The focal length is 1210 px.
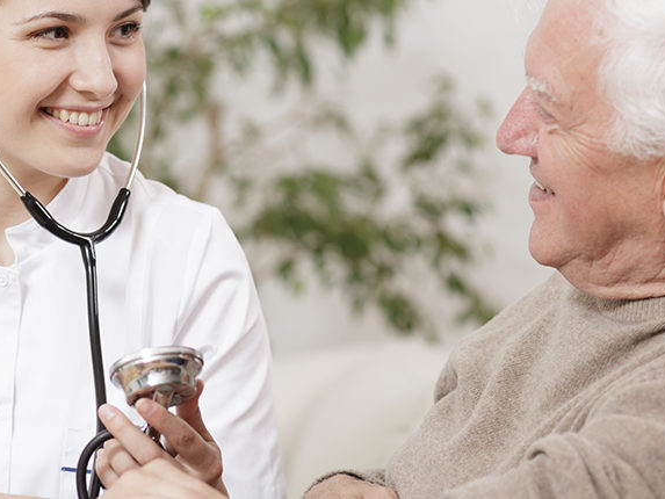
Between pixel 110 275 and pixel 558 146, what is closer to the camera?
pixel 558 146

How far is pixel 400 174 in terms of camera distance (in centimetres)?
328

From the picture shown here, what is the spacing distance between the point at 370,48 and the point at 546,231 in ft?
7.66

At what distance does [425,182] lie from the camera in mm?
3259

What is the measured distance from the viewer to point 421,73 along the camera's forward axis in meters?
3.40

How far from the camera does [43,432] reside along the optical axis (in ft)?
4.53

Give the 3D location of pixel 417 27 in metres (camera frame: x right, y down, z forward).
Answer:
(0.23, -0.61, 3.36)

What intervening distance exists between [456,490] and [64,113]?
0.60 m

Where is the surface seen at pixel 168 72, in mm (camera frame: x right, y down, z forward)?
(-394, -427, 2886)

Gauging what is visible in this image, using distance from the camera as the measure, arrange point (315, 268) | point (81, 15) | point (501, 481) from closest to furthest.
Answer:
point (501, 481) < point (81, 15) < point (315, 268)

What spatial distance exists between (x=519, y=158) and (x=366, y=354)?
0.96 m

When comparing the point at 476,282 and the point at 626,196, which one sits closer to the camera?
the point at 626,196

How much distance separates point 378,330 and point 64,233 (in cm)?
249

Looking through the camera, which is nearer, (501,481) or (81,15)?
(501,481)

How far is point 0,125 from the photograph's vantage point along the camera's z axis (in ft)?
4.29

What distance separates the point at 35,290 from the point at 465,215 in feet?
5.98

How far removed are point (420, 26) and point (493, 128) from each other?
0.35 meters

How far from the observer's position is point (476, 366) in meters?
1.37

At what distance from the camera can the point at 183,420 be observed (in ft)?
3.93

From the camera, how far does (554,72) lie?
1.12 meters

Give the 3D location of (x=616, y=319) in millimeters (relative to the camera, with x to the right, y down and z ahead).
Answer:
(274, 68, 1193)

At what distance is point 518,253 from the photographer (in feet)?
11.3

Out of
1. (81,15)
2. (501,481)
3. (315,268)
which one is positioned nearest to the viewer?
(501,481)
